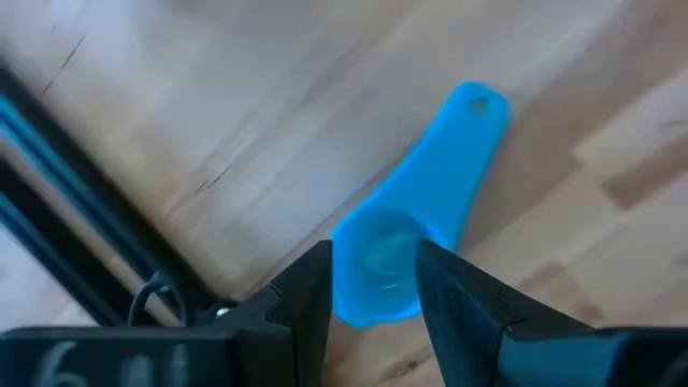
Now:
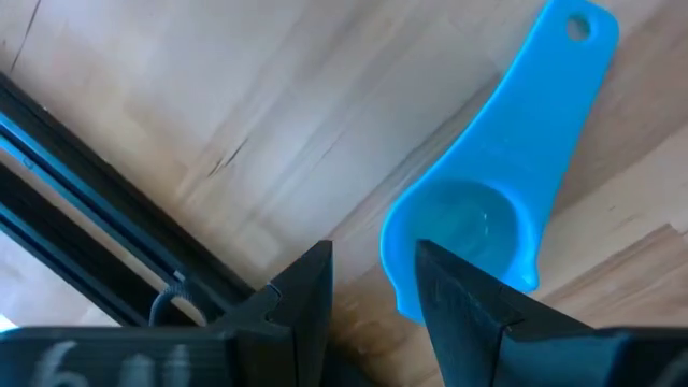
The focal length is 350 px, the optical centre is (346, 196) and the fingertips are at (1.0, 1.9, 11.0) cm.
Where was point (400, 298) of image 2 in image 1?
[343, 311]
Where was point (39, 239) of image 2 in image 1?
[37, 236]
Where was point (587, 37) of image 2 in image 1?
[486, 113]
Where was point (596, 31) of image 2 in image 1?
[492, 109]
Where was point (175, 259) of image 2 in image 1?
[156, 263]
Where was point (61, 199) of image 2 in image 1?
[64, 203]
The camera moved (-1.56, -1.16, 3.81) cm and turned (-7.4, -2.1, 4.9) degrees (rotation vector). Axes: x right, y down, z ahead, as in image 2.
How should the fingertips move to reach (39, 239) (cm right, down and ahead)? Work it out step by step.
In image 1: (37, 236)
Lens distortion: small
Corrected for the turn = (37, 236) rotated by (7.4, 2.1, -4.9) degrees = (65, 215)
Parallax in x = 65 - 39 = 26 px
Pixels from centre = 65 - 346 = -281 px
Depth = (focal length * move right - pixels from centre * move ahead) / parallax = (350 * (-1.56) - (-281) * 3.81) / 26 = (-546 - (-1070.61)) / 26 = 524.61 / 26 = 20.2 cm
Right of the camera ≈ -18.0 cm
Down from the camera ≈ 2.5 cm
Offset = (right, down, depth) - fingertips = (-18.0, 2.5, 20.2) - (1.0, 1.9, 11.0) = (-19.0, 0.6, 9.2) cm
Would the fingertips close on that exact spot? no
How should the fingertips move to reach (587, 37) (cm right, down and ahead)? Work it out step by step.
In image 1: (486, 113)
Lens distortion: small
Corrected for the turn = (486, 113) rotated by (7.4, 2.1, -4.9) degrees = (497, 49)
Parallax in x = 497 - 587 = -90 px
Pixels from centre = 497 - 346 = 151 px
Depth = (focal length * move right - pixels from centre * move ahead) / parallax = (350 * (-1.56) - 151 * 3.81) / (-90) = (-546 - 575.31) / (-90) = -1121.31 / (-90) = 12.5 cm
Right of the camera ≈ 8.8 cm
Down from the camera ≈ -5.7 cm
Offset = (right, down, depth) - fingertips = (8.8, -5.7, 12.5) - (1.0, 1.9, 11.0) = (7.8, -7.6, 1.5) cm
Would the fingertips close on that exact spot? no
